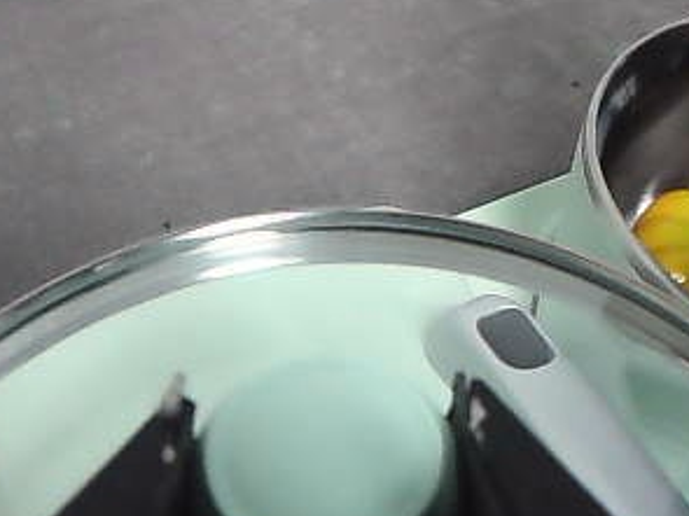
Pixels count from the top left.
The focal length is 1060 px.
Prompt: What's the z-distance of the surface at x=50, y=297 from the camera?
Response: Approximately 17.2 cm.

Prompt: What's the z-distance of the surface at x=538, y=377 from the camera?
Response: Approximately 18.3 cm.

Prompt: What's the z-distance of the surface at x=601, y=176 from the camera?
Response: Approximately 31.3 cm.

